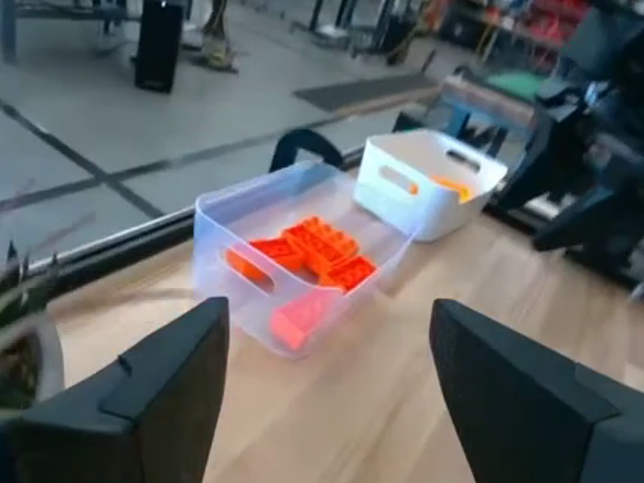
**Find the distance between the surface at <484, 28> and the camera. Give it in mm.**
About 4598 mm.

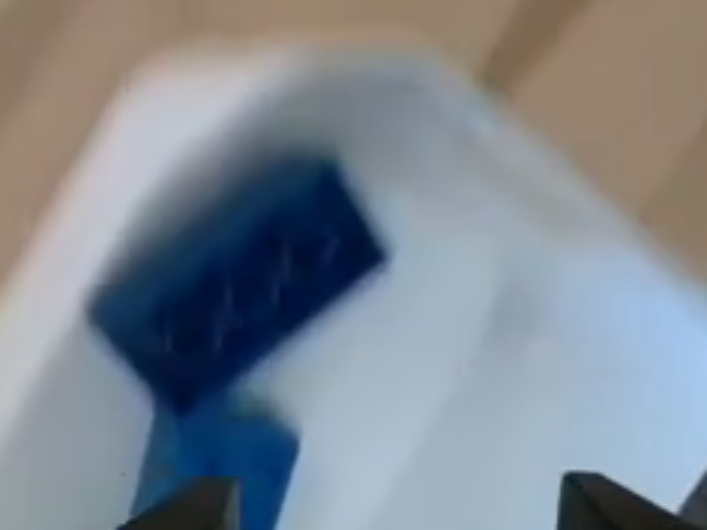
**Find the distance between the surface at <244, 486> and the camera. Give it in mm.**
About 235 mm.

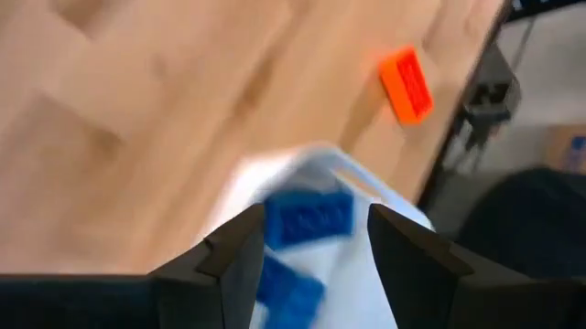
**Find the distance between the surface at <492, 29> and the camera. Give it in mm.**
About 380 mm.

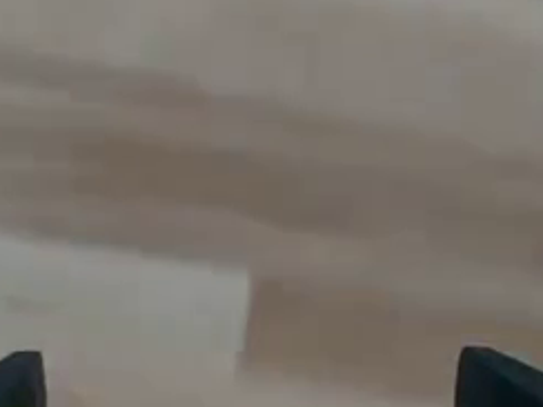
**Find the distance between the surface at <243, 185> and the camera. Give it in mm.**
About 220 mm.

